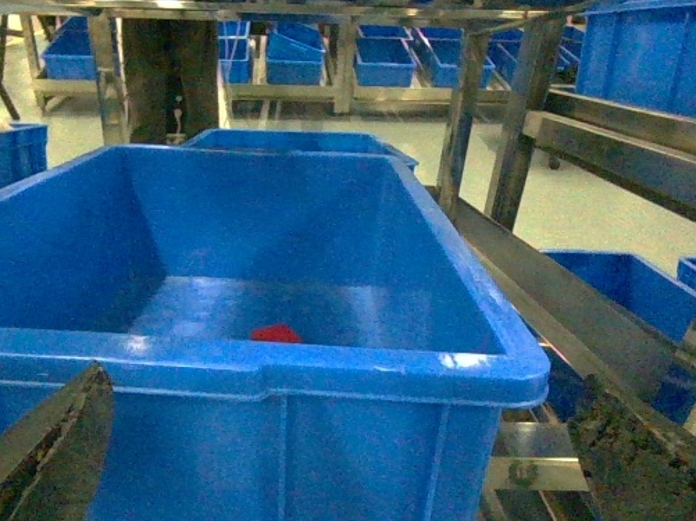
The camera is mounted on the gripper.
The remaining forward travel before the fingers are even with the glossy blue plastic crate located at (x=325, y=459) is 0.089 m.
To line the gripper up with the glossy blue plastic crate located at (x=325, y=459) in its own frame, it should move 0.004 m right and 0.123 m down.
